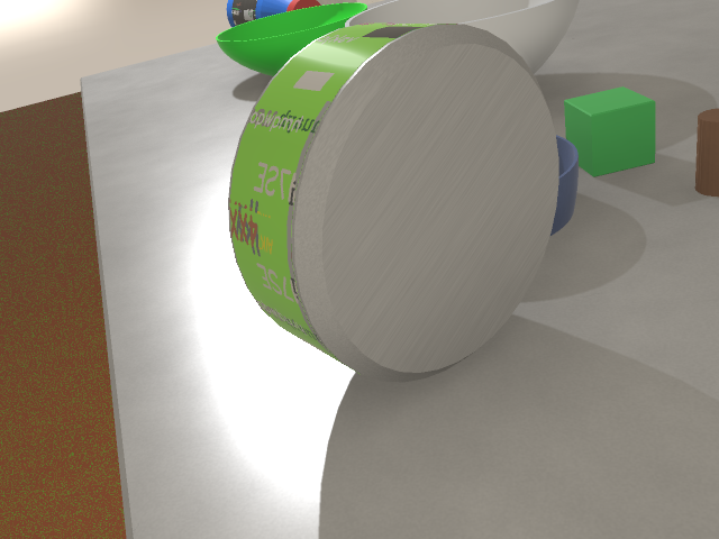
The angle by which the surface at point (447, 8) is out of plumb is 20°.
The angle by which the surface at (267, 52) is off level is 60°.
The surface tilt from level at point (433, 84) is 90°.
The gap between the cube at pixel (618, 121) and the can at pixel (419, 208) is 7.4 cm.
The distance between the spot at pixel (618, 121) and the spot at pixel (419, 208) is 14.2 cm.
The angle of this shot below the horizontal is 28°.
